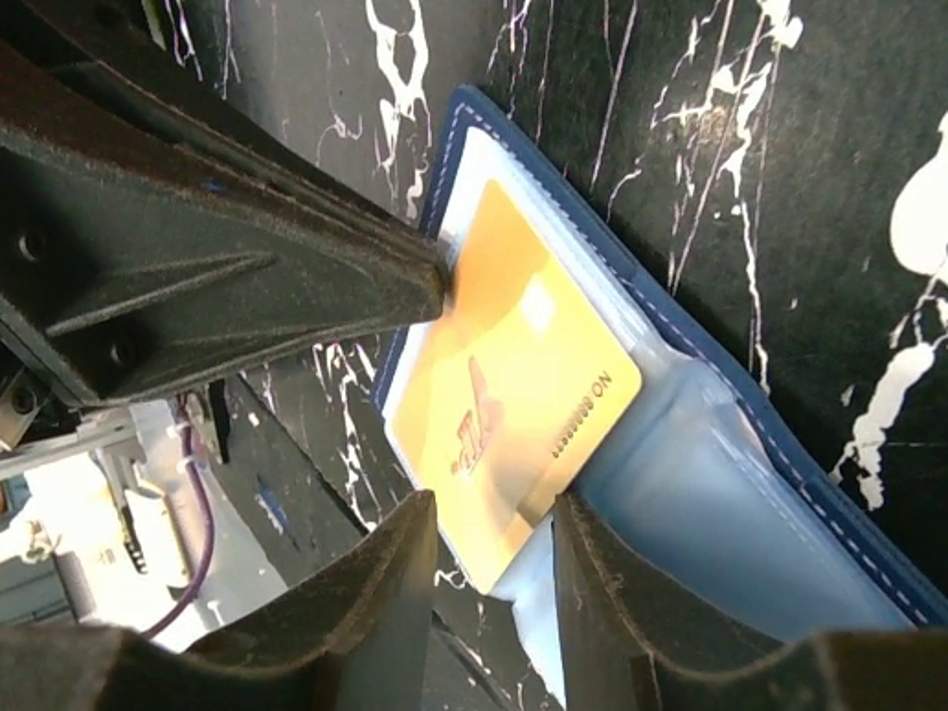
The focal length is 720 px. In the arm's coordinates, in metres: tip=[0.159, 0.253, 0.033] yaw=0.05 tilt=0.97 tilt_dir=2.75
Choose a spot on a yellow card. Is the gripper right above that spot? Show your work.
Yellow card: at (500, 405)
Spot straight below the gripper: (525, 493)
Error right in the image ≈ -0.010 m
Error up in the image ≈ 0.017 m
Image right, in the arm's axes = (cos(yaw), sin(yaw)) = (cos(0.05), sin(0.05)) = (0.999, 0.050)
Image up, in the arm's axes = (-sin(yaw), cos(yaw)) = (-0.050, 0.999)
Move = error right × image right + error up × image up = -0.010 × (0.999, 0.050) + 0.017 × (-0.050, 0.999) = (-0.011, 0.016) m
New position = tip + move = (0.159, 0.253) + (-0.011, 0.016) = (0.148, 0.269) m
Distance to move = √((-0.011)² + 0.016²) = 0.019 m
Lined up (within 0.02 m)? 0.019 < 0.02, so yes
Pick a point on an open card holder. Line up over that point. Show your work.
Open card holder: at (739, 460)
Spot straight below the gripper: (525, 493)
Error right in the image ≈ 0.045 m
Error up in the image ≈ 0.030 m
Image right, in the arm's axes = (cos(yaw), sin(yaw)) = (cos(0.05), sin(0.05)) = (0.999, 0.050)
Image up, in the arm's axes = (-sin(yaw), cos(yaw)) = (-0.050, 0.999)
Move = error right × image right + error up × image up = 0.045 × (0.999, 0.050) + 0.030 × (-0.050, 0.999) = (0.043, 0.032) m
New position = tip + move = (0.159, 0.253) + (0.043, 0.032) = (0.202, 0.285) m
Distance to move = √(0.043² + 0.032²) = 0.054 m
Lined up already (within 0.02 m)? 0.054 ≥ 0.02, so no
